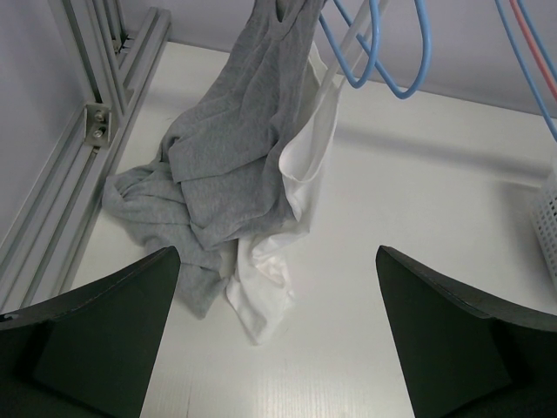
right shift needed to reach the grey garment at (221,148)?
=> no
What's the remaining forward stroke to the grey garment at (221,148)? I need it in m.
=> 0.229 m
